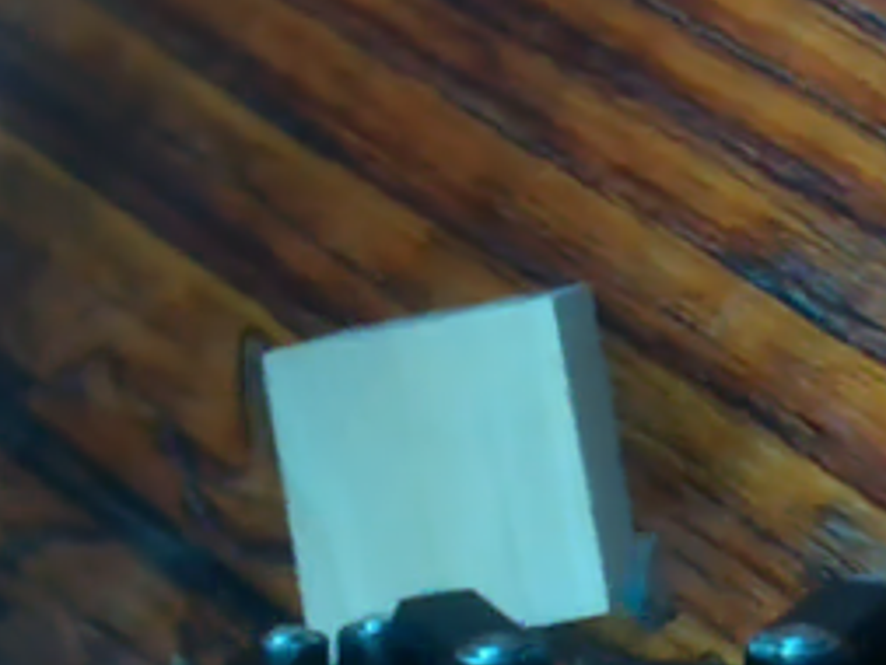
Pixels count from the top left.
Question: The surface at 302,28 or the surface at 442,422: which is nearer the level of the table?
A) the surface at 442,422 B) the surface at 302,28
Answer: B)

